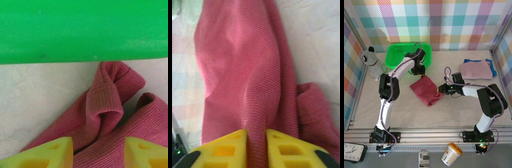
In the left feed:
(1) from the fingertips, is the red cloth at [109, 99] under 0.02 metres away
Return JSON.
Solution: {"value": false}
